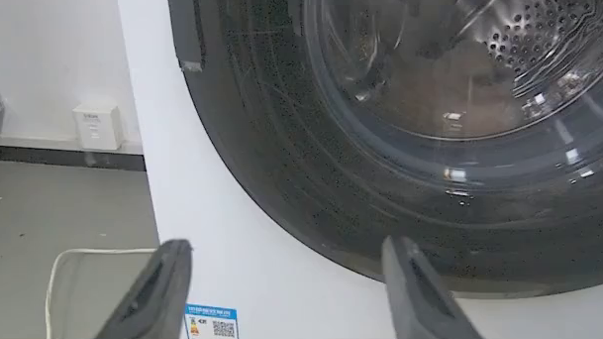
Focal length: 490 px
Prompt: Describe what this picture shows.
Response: A close view of a white front-loading washing machine with a round, dark-rimmed glass door, with two gripper fingers in the foreground and a grey floor and pale wall to the left.

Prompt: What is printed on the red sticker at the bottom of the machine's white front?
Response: The sticker is blue and white, not red; it has a QR code.

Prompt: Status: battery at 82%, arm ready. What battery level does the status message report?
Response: 82%

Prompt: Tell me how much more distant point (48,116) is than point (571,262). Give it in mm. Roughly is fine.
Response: 720 mm.

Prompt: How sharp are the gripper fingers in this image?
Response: The gripper fingers look blurry and out of focus.

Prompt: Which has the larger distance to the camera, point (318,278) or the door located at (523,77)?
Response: Point (318,278).

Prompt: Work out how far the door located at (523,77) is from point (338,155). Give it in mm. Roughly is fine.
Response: 171 mm.

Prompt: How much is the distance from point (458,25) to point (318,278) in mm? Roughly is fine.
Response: 279 mm.

